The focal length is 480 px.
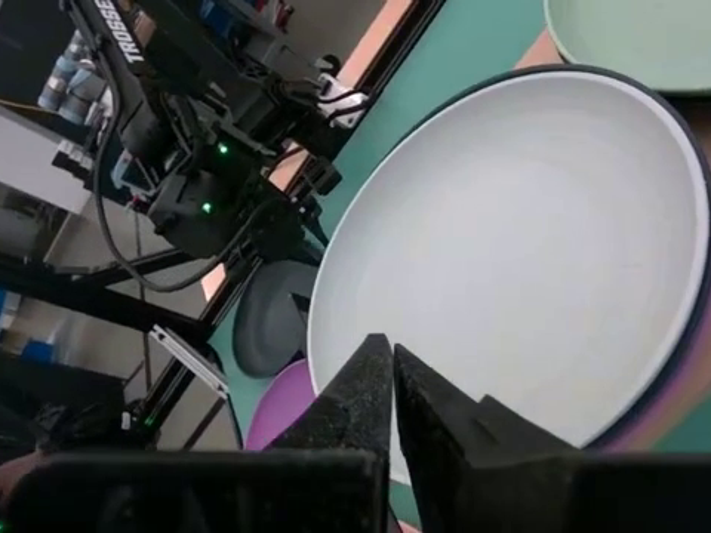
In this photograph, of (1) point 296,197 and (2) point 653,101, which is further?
(1) point 296,197

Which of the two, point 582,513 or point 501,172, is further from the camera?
point 501,172

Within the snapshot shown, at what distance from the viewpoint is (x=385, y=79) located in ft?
2.14

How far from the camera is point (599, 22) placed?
24.8 cm

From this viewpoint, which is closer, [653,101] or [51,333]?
[653,101]

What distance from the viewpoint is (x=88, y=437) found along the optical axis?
72.8 centimetres

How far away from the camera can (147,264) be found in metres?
0.63

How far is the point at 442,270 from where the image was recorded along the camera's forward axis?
0.839ft

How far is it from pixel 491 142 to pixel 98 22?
46.6cm

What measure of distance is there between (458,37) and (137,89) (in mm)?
366

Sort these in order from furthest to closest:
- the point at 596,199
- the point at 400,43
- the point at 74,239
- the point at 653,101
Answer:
the point at 74,239 → the point at 400,43 → the point at 596,199 → the point at 653,101

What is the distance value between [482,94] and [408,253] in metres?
0.09

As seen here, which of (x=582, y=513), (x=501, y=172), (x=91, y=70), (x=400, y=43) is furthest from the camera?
(x=91, y=70)

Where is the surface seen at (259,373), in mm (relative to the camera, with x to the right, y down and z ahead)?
(-121, 135, 597)

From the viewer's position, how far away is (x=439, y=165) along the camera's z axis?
0.820 ft

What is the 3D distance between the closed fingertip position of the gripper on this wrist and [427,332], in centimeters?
14.5

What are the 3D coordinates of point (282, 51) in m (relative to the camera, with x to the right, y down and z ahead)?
(-0.398, -1.159, 2.557)

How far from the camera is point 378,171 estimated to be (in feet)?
0.86

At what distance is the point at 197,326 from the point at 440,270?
556 mm

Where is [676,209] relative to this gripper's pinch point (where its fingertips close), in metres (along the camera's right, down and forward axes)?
(0.103, -0.038, 0.057)

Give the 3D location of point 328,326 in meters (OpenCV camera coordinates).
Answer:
(-0.016, 0.033, 0.266)

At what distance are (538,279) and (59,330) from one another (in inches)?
184.73

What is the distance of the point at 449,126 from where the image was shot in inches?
9.49

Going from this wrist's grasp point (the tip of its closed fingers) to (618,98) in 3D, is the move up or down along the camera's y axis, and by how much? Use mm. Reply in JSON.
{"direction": "up", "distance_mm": 83}

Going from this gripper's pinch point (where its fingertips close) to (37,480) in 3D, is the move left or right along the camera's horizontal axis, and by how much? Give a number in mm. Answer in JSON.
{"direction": "left", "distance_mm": 30}

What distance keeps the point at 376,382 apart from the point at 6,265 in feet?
2.10

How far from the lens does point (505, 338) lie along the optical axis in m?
0.22
